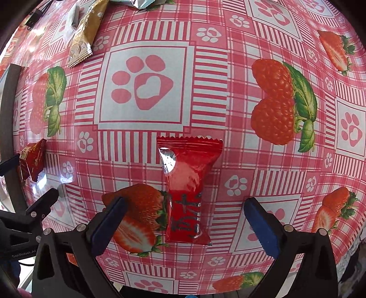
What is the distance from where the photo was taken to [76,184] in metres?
0.13

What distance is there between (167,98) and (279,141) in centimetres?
11.8

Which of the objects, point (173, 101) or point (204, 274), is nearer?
point (173, 101)

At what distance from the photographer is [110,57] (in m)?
0.10

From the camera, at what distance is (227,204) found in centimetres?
13.5

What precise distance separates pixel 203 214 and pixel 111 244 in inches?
5.30

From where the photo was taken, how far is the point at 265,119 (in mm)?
118

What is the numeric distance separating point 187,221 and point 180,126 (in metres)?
0.08

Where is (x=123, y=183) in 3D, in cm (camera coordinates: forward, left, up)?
(12.9, 6.1, -2.6)

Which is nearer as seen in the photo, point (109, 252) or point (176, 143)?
point (176, 143)

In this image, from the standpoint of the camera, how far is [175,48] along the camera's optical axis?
0.341 feet

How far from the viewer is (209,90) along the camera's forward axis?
0.371ft

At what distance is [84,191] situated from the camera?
13.2cm

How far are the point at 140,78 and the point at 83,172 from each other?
116 mm

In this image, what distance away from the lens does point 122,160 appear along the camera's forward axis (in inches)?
4.91

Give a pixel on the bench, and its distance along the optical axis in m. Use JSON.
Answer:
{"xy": [229, 114], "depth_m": 0.117}

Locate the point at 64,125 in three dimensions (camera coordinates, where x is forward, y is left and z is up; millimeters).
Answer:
(117, 139, 36)
